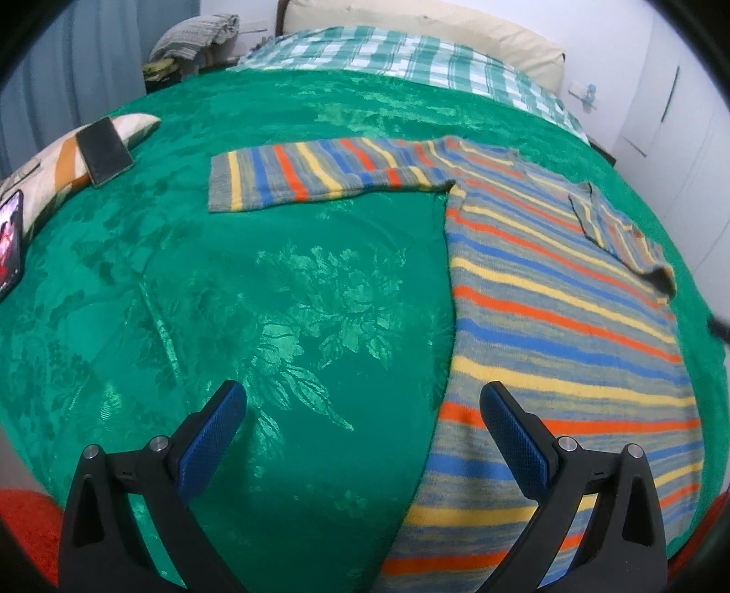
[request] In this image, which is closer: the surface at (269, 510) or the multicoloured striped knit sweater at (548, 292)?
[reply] surface at (269, 510)
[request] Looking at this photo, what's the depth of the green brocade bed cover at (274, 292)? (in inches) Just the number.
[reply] 7
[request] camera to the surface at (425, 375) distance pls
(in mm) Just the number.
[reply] 146
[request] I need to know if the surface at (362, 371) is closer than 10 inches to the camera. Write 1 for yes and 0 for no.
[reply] 1
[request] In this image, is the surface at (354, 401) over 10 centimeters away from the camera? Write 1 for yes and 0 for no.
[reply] 1
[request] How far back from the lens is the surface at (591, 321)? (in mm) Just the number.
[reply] 176
